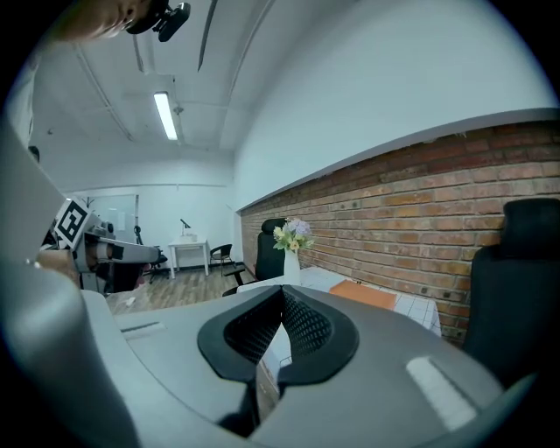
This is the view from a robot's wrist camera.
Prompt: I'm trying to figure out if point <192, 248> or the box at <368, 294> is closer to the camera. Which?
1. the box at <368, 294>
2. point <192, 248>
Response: 1

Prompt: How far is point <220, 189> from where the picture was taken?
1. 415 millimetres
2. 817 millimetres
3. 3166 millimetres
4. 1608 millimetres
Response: 3

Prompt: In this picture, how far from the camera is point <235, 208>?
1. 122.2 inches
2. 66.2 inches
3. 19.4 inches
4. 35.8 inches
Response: 1

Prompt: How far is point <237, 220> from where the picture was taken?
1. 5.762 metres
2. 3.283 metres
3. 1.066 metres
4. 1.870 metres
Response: 2

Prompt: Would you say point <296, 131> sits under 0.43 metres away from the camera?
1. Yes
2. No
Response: 2

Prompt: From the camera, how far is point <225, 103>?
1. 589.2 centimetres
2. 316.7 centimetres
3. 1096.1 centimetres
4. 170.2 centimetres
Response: 4

